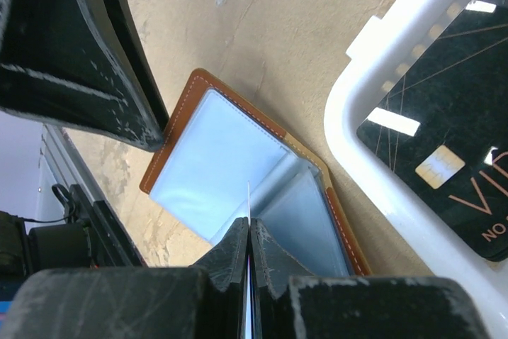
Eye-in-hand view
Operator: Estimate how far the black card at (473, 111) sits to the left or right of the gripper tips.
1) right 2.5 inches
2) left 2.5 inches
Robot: 1) right 2.5 inches
